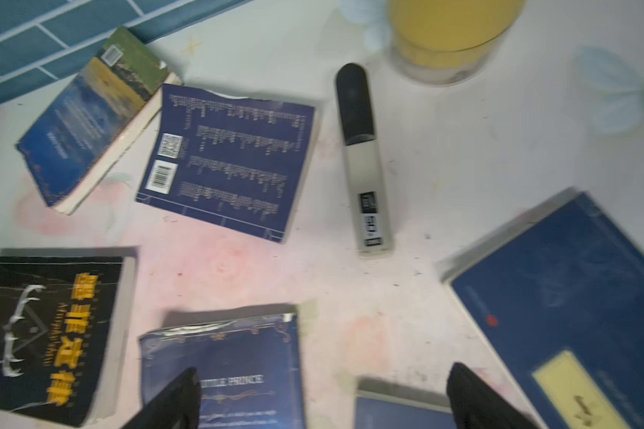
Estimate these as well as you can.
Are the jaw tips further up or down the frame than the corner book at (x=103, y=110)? The jaw tips are further down in the frame.
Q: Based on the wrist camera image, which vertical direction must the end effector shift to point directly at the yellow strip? Down from the camera's view.
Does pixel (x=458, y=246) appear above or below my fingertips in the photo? In the photo, pixel (x=458, y=246) is above the fingertips.
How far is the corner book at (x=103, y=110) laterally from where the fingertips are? 27.0 cm left or so.
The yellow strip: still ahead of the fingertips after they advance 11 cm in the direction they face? No.
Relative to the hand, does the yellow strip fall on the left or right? Hmm, right.
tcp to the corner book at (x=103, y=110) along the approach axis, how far About 28.6 cm.
